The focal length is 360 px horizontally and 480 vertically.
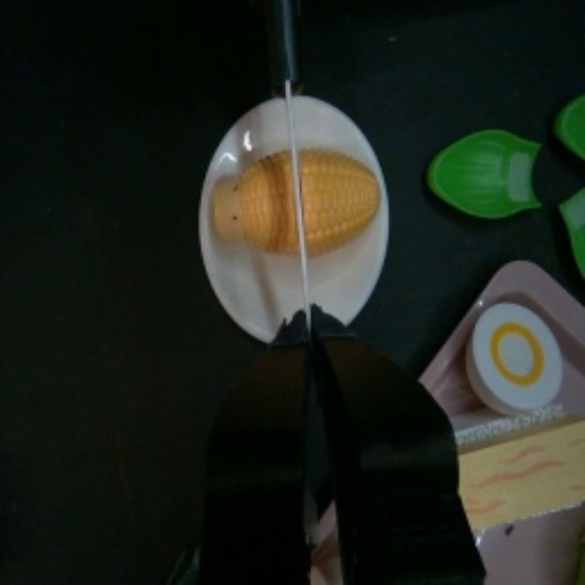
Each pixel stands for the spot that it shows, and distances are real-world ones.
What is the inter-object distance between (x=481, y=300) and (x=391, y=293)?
4.2cm

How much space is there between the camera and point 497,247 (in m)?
0.18

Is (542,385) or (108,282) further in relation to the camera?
(108,282)

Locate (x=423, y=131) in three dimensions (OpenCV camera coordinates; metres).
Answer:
(0.071, -0.065, 0.191)

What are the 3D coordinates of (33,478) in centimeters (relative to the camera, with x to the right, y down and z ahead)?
(-13.9, 7.5, 19.1)

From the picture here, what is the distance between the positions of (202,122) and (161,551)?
0.570ft

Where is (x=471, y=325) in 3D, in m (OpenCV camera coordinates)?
(0.088, 0.012, 0.173)

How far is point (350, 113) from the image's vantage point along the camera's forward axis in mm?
193

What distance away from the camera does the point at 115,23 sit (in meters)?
0.20

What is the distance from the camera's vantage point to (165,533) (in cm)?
18.6

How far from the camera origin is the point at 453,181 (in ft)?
0.59

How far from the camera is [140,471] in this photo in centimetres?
18.9

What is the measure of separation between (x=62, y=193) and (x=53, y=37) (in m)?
0.07

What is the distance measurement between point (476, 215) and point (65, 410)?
0.23m

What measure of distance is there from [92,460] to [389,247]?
0.18m

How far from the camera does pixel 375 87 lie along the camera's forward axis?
19.4cm

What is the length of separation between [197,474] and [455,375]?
0.14 metres

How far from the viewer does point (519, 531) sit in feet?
0.58

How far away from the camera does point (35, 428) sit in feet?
0.63
